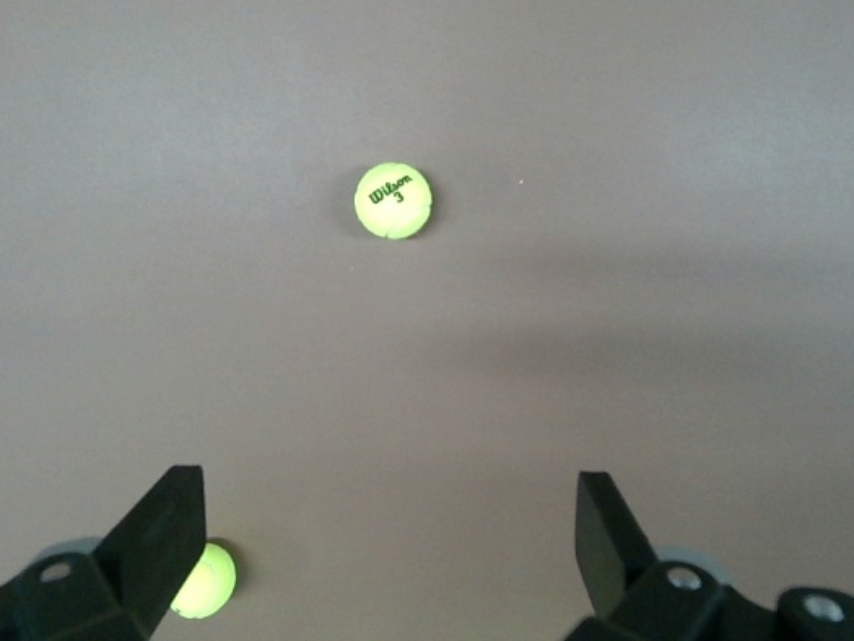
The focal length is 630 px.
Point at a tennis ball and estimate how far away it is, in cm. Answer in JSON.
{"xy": [391, 197], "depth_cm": 54.5}
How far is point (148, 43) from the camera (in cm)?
58.4
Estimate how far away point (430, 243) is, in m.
0.611
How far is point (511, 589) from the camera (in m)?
0.658
